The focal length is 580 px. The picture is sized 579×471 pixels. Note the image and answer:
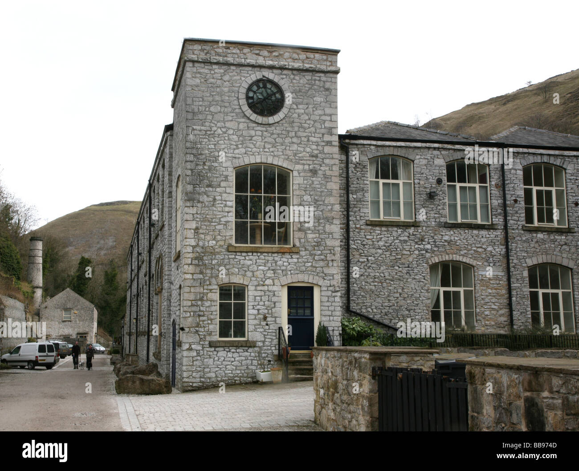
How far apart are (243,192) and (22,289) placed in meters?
43.1

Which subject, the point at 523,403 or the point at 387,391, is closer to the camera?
the point at 523,403

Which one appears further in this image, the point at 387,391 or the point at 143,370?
the point at 143,370

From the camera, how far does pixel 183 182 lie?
58.3ft

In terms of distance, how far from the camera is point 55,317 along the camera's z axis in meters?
65.8

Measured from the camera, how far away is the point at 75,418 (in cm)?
1160

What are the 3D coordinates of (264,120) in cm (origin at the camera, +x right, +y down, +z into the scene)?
(-78, -360, 1811)

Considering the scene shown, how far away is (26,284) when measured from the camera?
194ft

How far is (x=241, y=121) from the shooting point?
1802cm

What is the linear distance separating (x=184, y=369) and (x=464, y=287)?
10.1m

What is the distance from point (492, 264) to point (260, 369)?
9.21 metres

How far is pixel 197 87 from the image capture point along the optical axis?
58.2 feet

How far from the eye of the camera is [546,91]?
7969 centimetres

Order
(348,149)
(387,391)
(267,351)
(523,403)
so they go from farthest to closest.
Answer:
(348,149)
(267,351)
(387,391)
(523,403)

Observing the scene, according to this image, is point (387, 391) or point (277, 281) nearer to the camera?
point (387, 391)

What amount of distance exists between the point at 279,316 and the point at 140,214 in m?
20.6

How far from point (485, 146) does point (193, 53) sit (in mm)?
10807

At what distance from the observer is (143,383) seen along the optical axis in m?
16.2

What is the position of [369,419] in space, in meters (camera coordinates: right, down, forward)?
(1.08, 2.49, 7.82)

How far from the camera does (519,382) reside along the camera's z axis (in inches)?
204

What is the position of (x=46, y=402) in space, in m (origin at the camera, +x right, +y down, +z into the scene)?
(-6.31, 4.35, 15.00)

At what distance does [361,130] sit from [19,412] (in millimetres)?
14645

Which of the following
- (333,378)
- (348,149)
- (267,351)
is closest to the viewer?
(333,378)
